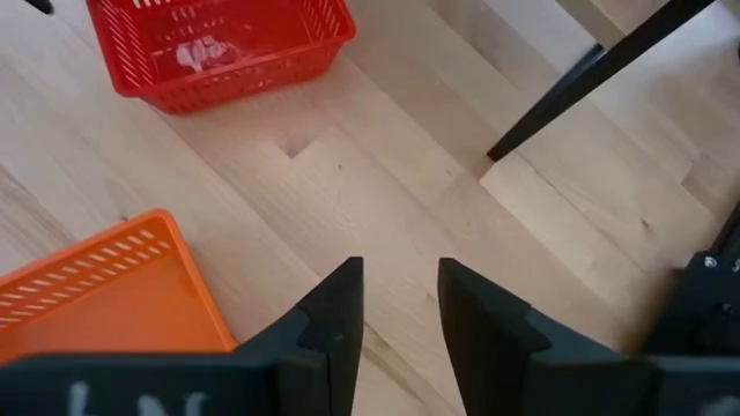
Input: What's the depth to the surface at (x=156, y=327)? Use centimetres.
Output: I'd say 24.3 cm.
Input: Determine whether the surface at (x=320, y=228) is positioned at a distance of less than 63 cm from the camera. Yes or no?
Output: Yes
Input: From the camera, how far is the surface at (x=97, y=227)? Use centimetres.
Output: About 25.0 cm.
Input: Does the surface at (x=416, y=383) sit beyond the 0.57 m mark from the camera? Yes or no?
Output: No
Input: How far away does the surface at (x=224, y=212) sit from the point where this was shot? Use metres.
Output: It's roughly 0.266 m from the lens.
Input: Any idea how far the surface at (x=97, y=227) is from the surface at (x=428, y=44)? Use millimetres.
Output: About 291 mm.
